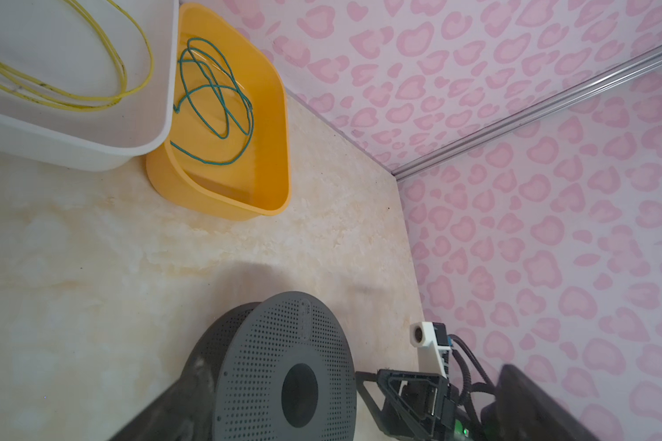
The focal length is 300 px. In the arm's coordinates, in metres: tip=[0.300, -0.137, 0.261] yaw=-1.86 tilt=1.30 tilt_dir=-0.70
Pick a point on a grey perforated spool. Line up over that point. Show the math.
Grey perforated spool: pixel (269, 439)
Spot straight below the gripper: (55, 418)
Gap right in the picture ≈ 0.141 m
Gap up in the picture ≈ -0.012 m
Picture right, in the arm's axes = (cos(yaw), sin(yaw)) = (cos(-1.86), sin(-1.86)) = (-0.285, -0.958)
Picture up, in the arm's axes = (-sin(yaw), cos(yaw)) = (0.958, -0.285)
Move = gap right · picture right + gap up · picture up = 0.141 · (-0.285, -0.958) + (-0.012) · (0.958, -0.285) = (-0.052, -0.132) m
New position = tip + move = (0.300, -0.137) + (-0.052, -0.132) = (0.248, -0.269) m
Distance to move = √((-0.052)² + (-0.132)²) = 0.142 m
Lined up already (within 0.02 m)? 0.142 ≥ 0.02, so no
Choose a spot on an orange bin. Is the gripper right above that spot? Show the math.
Orange bin: pixel (243, 190)
Spot straight below the gripper: (55, 418)
Gap right in the picture ≈ 0.091 m
Gap up in the picture ≈ 0.250 m
Picture right, in the arm's axes = (cos(yaw), sin(yaw)) = (cos(-1.86), sin(-1.86)) = (-0.285, -0.958)
Picture up, in the arm's axes = (-sin(yaw), cos(yaw)) = (0.958, -0.285)
Move = gap right · picture right + gap up · picture up = 0.091 · (-0.285, -0.958) + 0.250 · (0.958, -0.285) = (0.214, -0.158) m
New position = tip + move = (0.300, -0.137) + (0.214, -0.158) = (0.514, -0.295) m
Distance to move = √(0.214² + (-0.158)²) = 0.266 m
Lined up (within 0.02 m)? 0.266 ≥ 0.02, so no
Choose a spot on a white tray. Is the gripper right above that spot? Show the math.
White tray: pixel (16, 21)
Spot straight below the gripper: (55, 418)
Gap right in the picture ≈ -0.154 m
Gap up in the picture ≈ 0.267 m
Picture right, in the arm's axes = (cos(yaw), sin(yaw)) = (cos(-1.86), sin(-1.86)) = (-0.285, -0.958)
Picture up, in the arm's axes = (-sin(yaw), cos(yaw)) = (0.958, -0.285)
Move = gap right · picture right + gap up · picture up = -0.154 · (-0.285, -0.958) + 0.267 · (0.958, -0.285) = (0.300, 0.071) m
New position = tip + move = (0.300, -0.137) + (0.300, 0.071) = (0.600, -0.066) m
Distance to move = √(0.300² + 0.071²) = 0.308 m
Lined up (within 0.02 m)? 0.308 ≥ 0.02, so no
